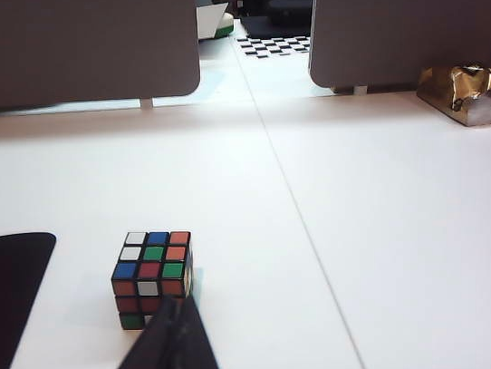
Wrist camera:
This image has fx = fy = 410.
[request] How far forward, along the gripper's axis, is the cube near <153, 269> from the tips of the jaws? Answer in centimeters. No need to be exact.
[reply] The cube near <153, 269> is 17 cm ahead.
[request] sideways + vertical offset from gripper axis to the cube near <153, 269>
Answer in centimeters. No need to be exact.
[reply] It's 5 cm left and 17 cm down in the gripper's frame.
